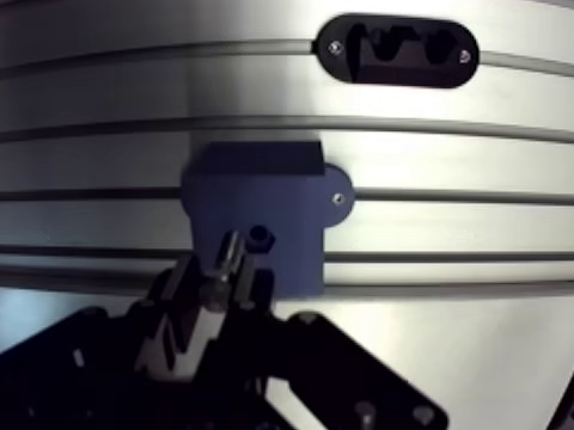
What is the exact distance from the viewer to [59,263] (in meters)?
0.35

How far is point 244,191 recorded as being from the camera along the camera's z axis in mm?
243

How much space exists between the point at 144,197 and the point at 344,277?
0.16 meters

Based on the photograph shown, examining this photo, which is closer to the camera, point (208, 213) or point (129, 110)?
point (208, 213)

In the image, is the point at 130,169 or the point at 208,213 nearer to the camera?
the point at 208,213

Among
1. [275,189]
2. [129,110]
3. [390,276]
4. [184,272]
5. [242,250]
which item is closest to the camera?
[184,272]

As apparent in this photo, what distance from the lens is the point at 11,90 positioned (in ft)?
0.96

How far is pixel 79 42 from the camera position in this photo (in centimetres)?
27.7

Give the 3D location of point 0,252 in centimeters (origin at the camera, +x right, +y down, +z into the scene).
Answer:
(-25.7, 3.2, 35.2)

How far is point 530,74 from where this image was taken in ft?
0.89

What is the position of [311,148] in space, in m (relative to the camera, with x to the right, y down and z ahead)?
(0.015, -0.041, 0.284)

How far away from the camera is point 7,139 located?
0.31m

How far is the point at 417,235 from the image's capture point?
32.5 cm

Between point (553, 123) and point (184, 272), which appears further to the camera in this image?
point (553, 123)

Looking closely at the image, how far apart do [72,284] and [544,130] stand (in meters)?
0.39

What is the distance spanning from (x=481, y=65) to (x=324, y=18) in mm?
108

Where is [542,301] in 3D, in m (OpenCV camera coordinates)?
(0.211, 0.071, 0.331)

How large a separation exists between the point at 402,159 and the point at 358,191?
3.9 centimetres

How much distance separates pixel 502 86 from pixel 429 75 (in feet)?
0.20

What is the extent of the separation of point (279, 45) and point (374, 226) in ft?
0.47

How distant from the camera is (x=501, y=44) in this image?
26.5 cm

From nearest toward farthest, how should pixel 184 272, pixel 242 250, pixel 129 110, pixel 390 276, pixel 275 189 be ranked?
pixel 184 272 → pixel 242 250 → pixel 275 189 → pixel 129 110 → pixel 390 276

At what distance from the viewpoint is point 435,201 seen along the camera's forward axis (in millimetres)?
316
